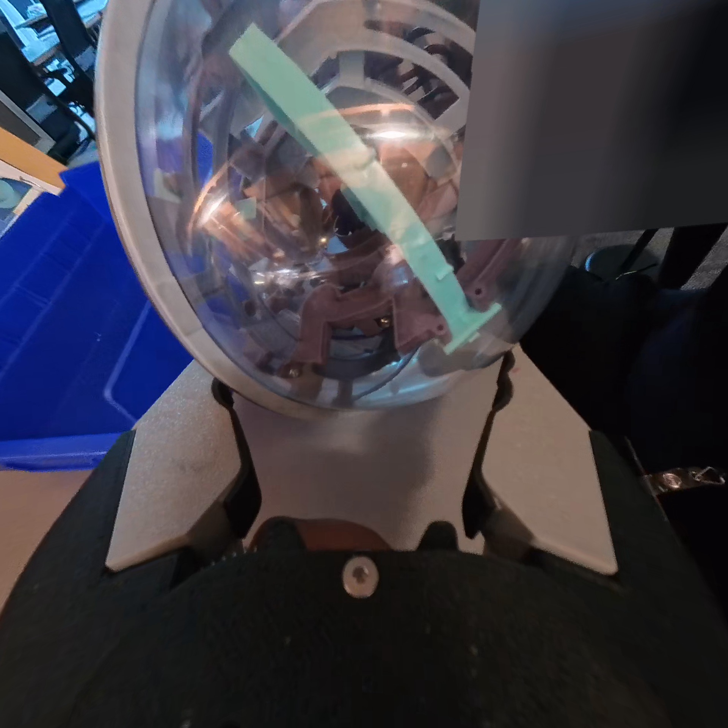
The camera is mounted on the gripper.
[request] From this vantage point, how far off is the spot at <290, 102>?
[reply] ~0.066m.
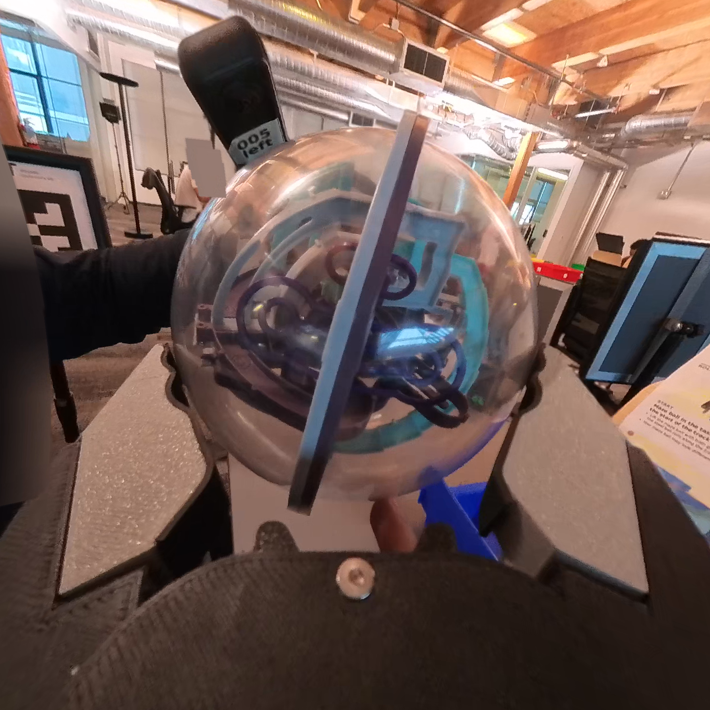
[request] From this vantage point, how far off is the spot at <360, 215>?
[reply] ~0.097m.
